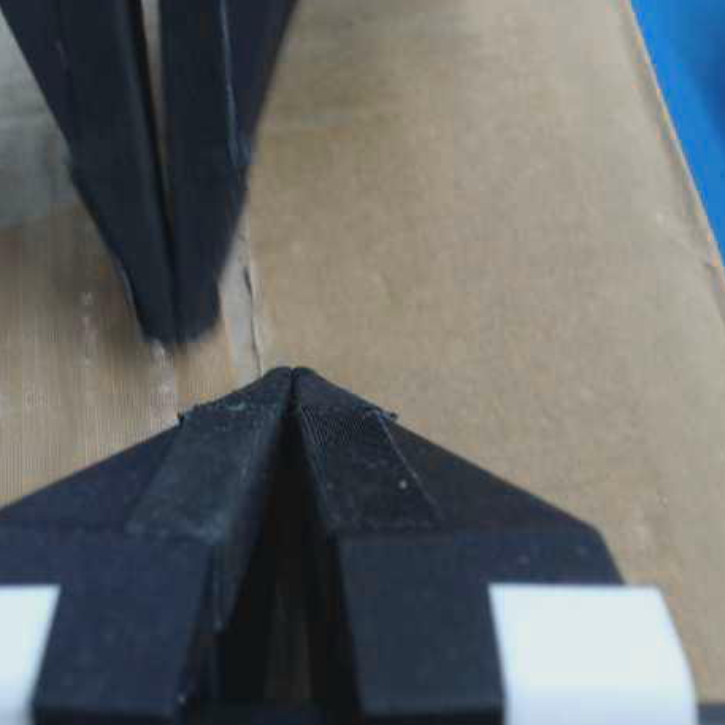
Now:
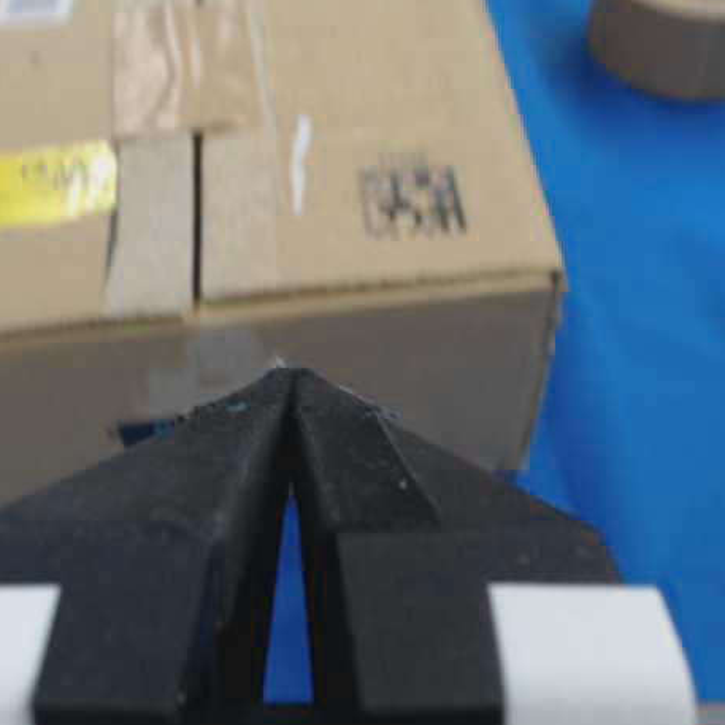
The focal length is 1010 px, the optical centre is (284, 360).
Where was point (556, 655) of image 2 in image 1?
on the gripper
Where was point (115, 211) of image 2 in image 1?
out of view
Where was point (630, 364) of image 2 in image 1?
out of view
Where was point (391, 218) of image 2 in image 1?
out of view
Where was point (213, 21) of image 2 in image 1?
hidden
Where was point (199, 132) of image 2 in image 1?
hidden
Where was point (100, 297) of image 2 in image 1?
out of view
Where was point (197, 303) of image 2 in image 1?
out of view
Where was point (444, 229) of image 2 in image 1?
out of view
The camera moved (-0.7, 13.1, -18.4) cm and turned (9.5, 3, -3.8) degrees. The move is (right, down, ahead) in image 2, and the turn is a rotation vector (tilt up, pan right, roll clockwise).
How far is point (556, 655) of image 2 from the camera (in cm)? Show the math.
Match in image 1: it moves with the camera, so can't triangulate
Depth by eye ≈ 6.4 cm
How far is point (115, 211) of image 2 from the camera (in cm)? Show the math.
Match in image 1: out of view, so can't triangulate
Depth by eye ≈ 29.6 cm
